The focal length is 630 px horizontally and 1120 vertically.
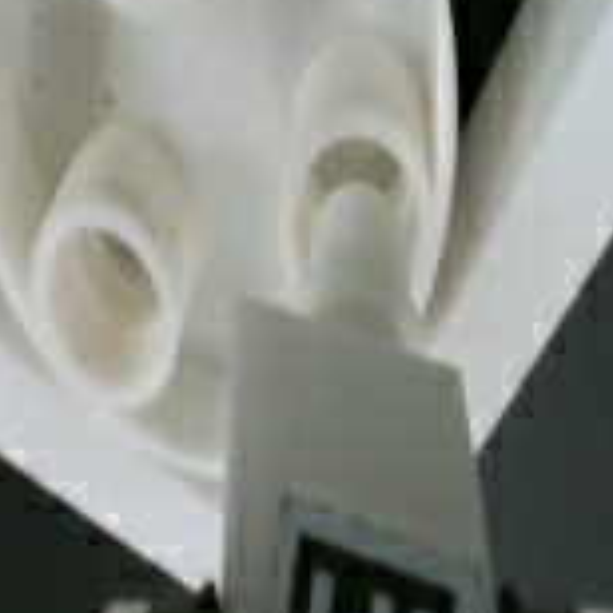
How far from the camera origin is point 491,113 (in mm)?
145

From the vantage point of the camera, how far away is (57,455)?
0.163 meters

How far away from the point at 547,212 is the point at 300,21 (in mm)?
58

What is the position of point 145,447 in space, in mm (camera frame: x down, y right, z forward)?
(20, -41, 161)

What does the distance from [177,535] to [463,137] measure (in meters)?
0.095

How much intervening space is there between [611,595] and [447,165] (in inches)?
5.07

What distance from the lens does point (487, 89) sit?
0.489ft

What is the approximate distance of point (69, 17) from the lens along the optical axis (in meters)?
0.146

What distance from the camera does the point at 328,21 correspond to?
0.142 meters

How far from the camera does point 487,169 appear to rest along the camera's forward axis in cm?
13.9

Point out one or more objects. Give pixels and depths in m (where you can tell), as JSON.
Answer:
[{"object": "leg block", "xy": [364, 475]}, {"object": "socket", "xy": [356, 85], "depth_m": 0.132}]

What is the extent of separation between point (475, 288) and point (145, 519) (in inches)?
3.65

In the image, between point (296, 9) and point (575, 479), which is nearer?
point (296, 9)

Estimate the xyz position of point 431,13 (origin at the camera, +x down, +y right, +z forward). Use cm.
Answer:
(-3.4, 2.6, 13.1)

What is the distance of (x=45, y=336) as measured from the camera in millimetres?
150

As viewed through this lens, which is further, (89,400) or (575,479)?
(575,479)

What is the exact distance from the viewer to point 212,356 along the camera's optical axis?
0.567 ft

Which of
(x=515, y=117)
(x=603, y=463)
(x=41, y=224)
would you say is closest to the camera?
(x=515, y=117)
